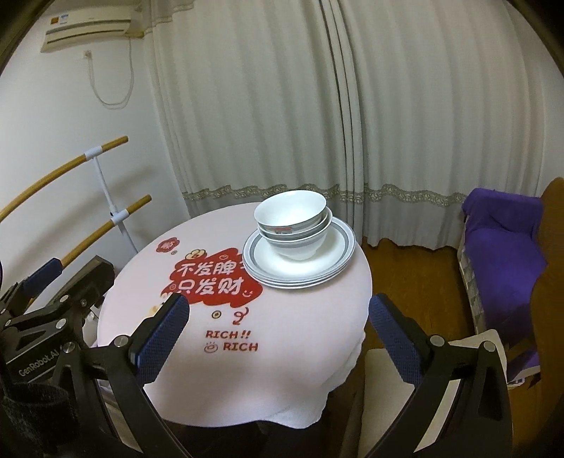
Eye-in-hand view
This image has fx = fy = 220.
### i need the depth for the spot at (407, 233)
Maybe 1.22 m.

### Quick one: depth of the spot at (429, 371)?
Close to 0.05 m.

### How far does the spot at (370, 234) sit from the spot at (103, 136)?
Roughly 2.01 m in a straight line.

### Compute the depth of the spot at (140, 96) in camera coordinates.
Approximately 1.26 m.

